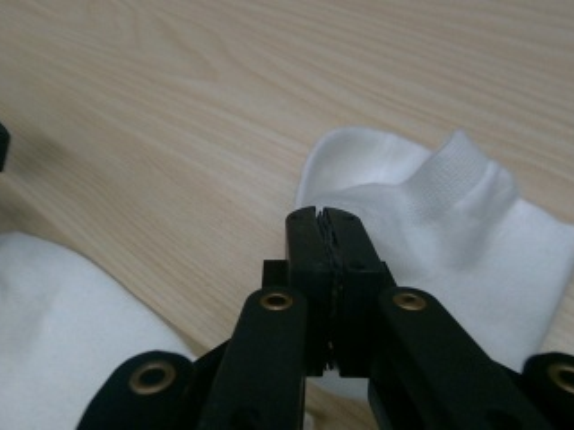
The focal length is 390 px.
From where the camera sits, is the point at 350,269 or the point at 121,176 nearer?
the point at 350,269

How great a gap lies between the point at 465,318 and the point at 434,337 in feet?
0.202

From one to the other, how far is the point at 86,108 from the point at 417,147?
0.163 metres

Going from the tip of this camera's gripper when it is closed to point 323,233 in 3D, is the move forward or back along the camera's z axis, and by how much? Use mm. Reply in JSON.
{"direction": "back", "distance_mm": 21}

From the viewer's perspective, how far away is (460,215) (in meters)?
0.138

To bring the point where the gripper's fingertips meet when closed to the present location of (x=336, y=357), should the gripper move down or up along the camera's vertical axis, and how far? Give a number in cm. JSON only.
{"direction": "down", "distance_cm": 2.2}

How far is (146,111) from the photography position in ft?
0.634

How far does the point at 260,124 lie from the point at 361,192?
7.2 centimetres

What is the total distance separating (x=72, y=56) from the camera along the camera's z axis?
0.723 feet

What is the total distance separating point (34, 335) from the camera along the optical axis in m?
0.142

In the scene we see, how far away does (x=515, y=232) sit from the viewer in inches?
5.48

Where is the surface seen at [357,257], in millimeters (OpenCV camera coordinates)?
(14, 8, 76)

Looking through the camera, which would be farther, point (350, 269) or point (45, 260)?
point (45, 260)

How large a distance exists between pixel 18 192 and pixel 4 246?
0.028m

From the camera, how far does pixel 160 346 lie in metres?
0.135

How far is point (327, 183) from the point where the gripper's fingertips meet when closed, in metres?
0.028

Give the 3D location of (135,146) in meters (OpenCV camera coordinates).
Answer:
(-0.071, -0.033, 0.183)

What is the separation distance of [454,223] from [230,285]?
0.083 meters

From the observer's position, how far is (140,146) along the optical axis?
7.20 inches

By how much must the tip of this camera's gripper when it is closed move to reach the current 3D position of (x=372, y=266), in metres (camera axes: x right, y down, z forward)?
(0.008, 0.003, -0.038)

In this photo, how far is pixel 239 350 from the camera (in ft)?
0.184

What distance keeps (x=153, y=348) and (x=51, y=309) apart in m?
0.046

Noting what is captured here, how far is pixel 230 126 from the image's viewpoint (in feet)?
0.602

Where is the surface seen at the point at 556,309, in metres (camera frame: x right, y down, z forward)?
(0.091, 0.032, 0.130)

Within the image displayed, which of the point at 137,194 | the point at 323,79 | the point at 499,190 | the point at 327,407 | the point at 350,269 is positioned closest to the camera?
the point at 350,269

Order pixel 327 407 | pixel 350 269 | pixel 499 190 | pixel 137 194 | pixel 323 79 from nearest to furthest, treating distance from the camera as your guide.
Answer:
pixel 350 269
pixel 327 407
pixel 499 190
pixel 137 194
pixel 323 79

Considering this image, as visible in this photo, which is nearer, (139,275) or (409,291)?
(409,291)
